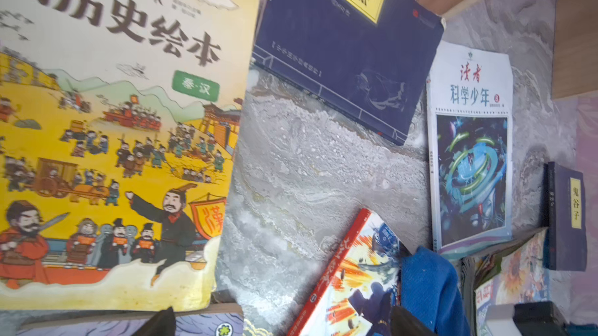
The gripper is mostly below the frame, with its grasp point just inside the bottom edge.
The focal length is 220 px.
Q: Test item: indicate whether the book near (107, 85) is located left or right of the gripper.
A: Easy: left.
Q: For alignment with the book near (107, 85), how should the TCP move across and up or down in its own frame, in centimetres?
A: Move the gripper 11.0 cm left and 8.1 cm up.
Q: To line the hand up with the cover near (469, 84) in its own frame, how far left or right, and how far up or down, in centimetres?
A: You'd move 25.3 cm right and 7.5 cm up.
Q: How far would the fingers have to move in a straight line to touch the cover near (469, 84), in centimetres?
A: About 37.7 cm from the cover near (469, 84).
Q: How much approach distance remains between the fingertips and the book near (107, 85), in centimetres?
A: Around 9.1 cm forward.
